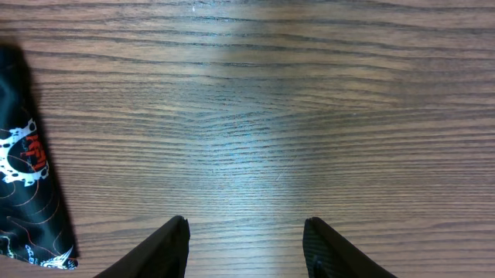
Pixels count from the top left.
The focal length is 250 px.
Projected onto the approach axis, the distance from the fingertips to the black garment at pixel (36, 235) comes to 7.3 cm.
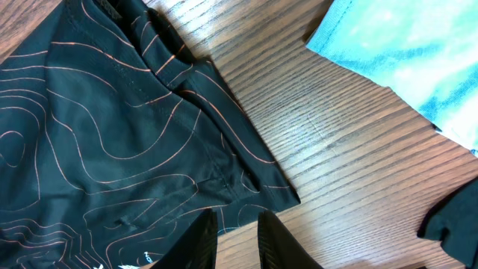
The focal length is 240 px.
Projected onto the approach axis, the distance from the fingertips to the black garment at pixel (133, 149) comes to 8.4 cm.
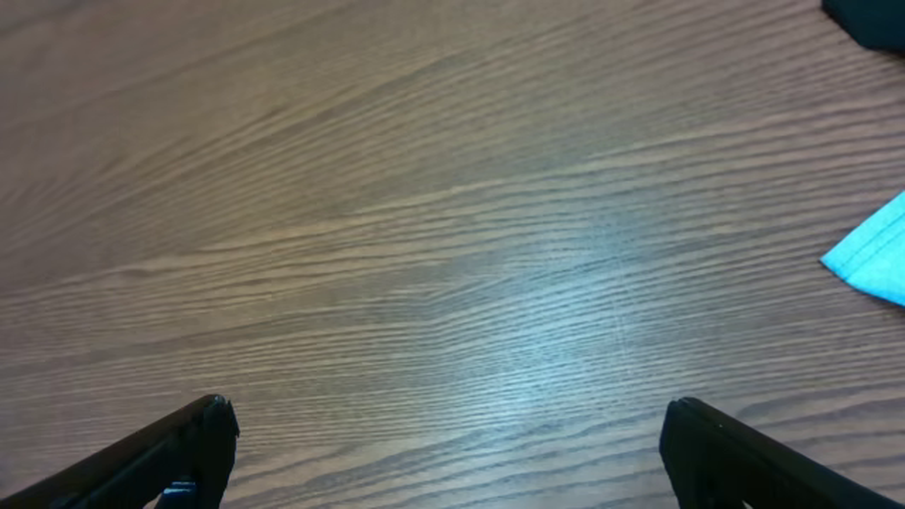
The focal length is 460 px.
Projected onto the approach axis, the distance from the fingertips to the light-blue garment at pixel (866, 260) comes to 14.7 cm.
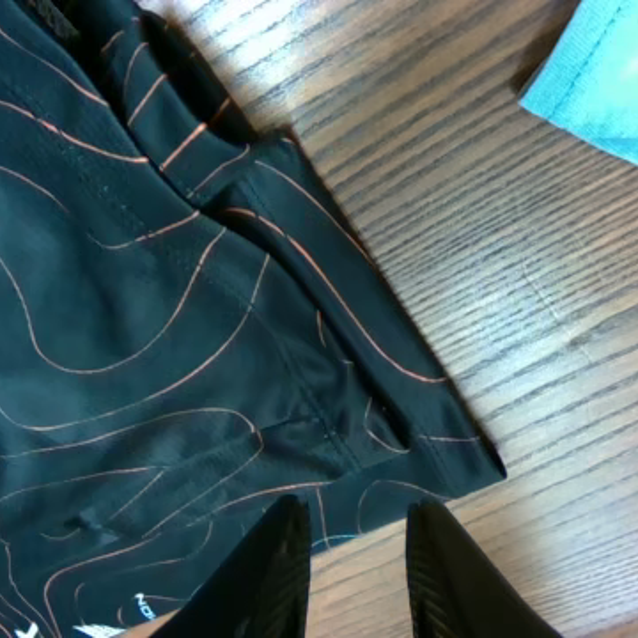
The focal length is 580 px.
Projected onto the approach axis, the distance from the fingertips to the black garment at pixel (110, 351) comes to 8.4 cm.
